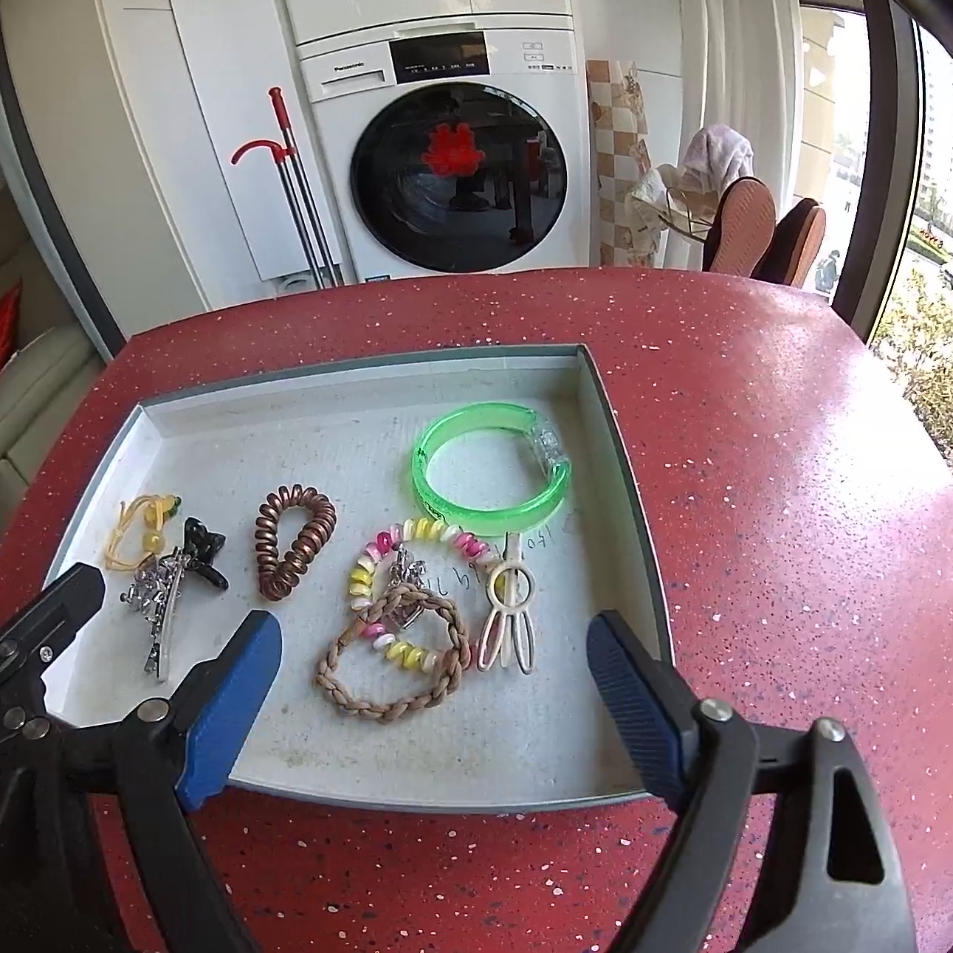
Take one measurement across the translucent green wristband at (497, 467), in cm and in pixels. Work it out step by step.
True span ≈ 7.1 cm
Edges: (412, 483), (565, 455)
Span in pixels = √((565 - 412)² + (483 - 455)²) = 156 px
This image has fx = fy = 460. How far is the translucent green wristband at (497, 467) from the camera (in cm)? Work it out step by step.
Depth = focal length × true span / span in pixels = 460 × 7.1 / 156 = 20.9 cm
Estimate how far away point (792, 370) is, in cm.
24.3
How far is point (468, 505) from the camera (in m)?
0.212
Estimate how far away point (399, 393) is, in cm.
25.5
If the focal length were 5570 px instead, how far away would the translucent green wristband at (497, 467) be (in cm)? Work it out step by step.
Depth = focal length × true span / span in pixels = 5570 × 7.1 / 156 = 253.5 cm
